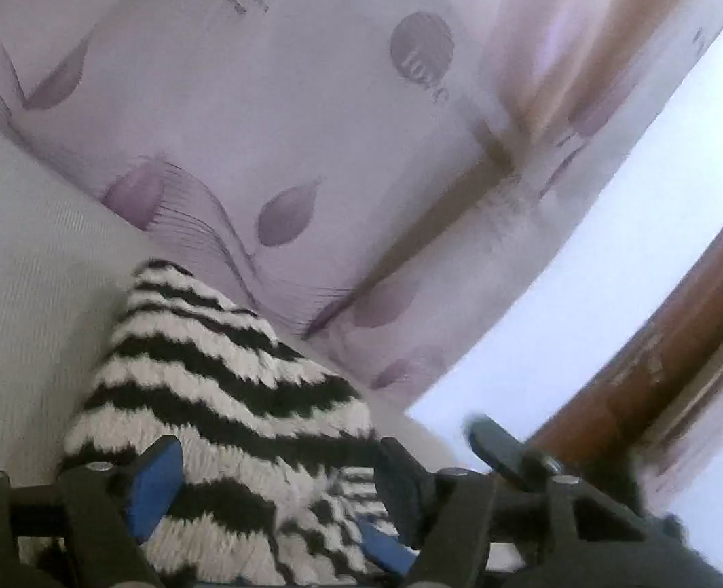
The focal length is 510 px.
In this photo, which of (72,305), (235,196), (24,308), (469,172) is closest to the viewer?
(24,308)

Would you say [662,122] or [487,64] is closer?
[487,64]

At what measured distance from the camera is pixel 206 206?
0.476 metres

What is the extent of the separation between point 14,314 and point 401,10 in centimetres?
42.7

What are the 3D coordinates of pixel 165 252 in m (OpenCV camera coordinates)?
(-0.188, -0.042, 0.458)

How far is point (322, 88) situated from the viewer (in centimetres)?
45.4

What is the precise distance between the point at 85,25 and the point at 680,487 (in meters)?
1.819

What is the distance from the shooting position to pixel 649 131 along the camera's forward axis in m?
0.685

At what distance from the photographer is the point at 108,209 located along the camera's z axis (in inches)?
16.25

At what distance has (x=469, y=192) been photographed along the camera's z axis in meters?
0.572

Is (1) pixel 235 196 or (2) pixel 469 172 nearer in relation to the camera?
(1) pixel 235 196

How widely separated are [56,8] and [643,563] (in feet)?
1.556

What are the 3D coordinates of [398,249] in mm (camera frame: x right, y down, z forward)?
(45, -53, 595)

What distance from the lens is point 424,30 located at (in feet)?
1.506

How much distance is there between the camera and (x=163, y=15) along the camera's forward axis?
34.9cm

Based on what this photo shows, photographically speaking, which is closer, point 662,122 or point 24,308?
point 24,308

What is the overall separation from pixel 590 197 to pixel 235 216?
505mm

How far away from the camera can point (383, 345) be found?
654mm

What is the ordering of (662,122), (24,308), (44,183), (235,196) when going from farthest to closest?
(662,122) → (235,196) → (44,183) → (24,308)

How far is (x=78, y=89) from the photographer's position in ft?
1.158

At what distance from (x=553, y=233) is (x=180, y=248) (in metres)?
0.498

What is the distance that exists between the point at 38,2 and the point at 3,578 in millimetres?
438

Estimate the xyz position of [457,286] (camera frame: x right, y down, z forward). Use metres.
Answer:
(0.122, -0.010, 0.631)
